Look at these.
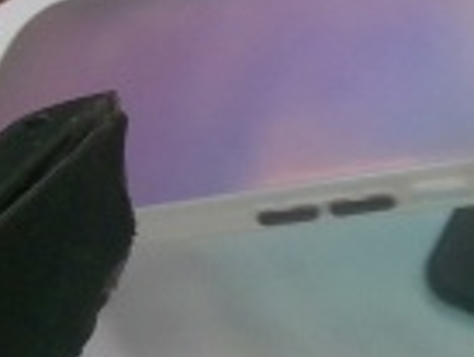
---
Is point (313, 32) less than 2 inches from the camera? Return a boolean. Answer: False
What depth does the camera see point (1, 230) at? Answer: Approx. 2.8 inches
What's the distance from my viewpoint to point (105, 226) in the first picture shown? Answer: Approx. 3.5 inches
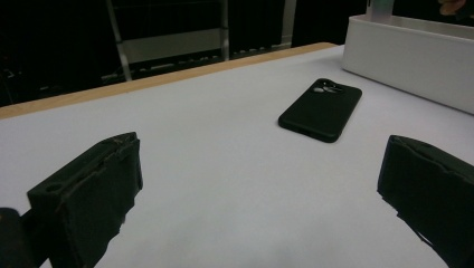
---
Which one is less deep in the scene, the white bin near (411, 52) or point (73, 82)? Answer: The white bin near (411, 52)
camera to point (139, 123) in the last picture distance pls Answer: Approx. 12.5 inches
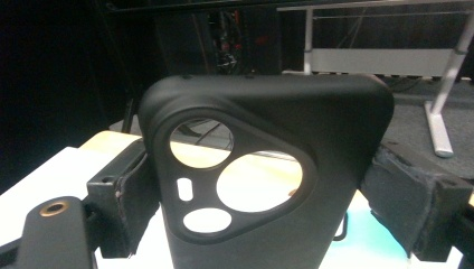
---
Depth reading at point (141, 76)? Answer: Approx. 59.0 inches
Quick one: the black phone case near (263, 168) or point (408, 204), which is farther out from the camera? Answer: The black phone case near (263, 168)
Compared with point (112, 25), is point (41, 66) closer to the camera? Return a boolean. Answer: True
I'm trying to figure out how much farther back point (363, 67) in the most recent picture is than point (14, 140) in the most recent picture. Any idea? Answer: Approx. 18.2 inches
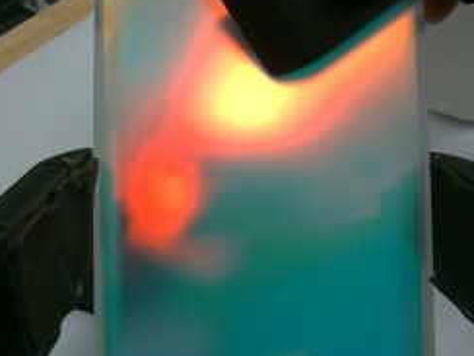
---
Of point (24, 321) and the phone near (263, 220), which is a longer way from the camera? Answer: The phone near (263, 220)
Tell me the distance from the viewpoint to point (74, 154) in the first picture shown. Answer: Approx. 3.3 inches
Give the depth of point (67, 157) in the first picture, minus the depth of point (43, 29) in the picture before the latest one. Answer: -38.0 inches
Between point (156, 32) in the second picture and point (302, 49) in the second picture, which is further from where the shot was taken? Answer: Point (156, 32) in the second picture
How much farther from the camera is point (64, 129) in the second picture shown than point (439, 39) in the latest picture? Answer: 2.2 inches
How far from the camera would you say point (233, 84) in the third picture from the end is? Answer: Approx. 16.7 inches
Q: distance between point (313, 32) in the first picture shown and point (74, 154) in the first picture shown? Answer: Approx. 2.5 inches
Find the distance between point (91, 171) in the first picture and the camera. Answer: Approx. 3.4 inches
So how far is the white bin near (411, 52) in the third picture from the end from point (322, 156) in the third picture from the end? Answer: Approx. 9.9 inches
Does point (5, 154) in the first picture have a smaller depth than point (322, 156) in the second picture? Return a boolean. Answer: True
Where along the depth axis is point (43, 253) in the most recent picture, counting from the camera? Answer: Approx. 2.8 inches
